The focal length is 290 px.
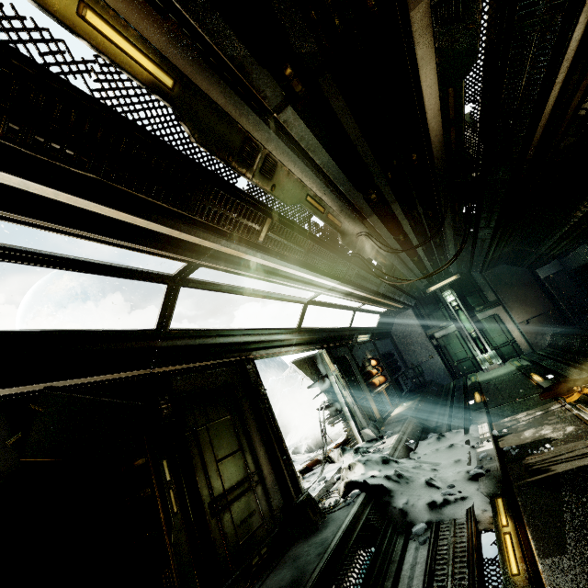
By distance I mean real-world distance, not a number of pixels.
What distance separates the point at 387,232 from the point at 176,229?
5795 millimetres

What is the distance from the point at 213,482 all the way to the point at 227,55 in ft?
15.2

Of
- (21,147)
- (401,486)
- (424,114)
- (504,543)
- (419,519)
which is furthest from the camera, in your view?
(401,486)

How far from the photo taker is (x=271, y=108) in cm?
310

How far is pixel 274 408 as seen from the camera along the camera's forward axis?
23328 millimetres

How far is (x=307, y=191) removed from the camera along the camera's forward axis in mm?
4117

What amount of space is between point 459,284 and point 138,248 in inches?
606

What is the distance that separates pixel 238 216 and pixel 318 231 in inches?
76.5

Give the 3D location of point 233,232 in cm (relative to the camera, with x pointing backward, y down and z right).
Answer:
(-335, -70, -69)

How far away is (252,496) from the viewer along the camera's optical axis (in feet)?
13.5

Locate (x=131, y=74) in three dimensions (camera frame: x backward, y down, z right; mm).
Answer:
(-2006, -1495, -1106)

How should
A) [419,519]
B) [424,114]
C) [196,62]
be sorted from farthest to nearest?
[419,519] > [424,114] > [196,62]

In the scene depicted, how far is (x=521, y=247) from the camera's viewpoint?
35.0ft

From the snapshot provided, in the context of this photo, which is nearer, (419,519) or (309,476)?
(419,519)

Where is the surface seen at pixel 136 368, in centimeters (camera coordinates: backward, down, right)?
(-356, 91, -191)

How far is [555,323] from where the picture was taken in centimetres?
1275

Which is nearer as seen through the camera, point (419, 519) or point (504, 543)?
point (504, 543)

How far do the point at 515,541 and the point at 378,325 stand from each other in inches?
411

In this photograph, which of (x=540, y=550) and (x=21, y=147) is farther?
(x=540, y=550)

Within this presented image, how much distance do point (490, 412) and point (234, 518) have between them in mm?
6960

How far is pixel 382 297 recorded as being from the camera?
984cm

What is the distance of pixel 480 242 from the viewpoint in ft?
29.9

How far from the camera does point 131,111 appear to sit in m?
2.16
